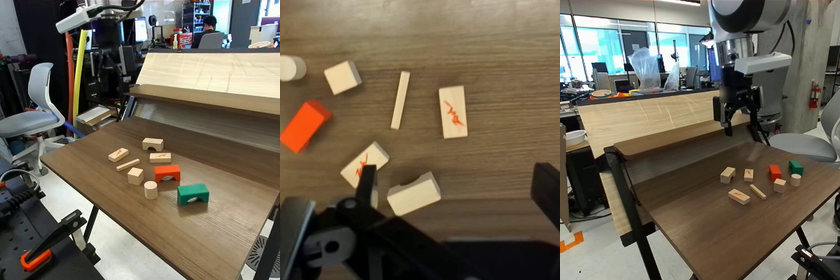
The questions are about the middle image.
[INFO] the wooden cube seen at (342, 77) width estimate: 3.6 cm
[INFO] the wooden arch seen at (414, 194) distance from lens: 34.7 cm
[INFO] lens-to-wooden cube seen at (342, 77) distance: 31.6 cm
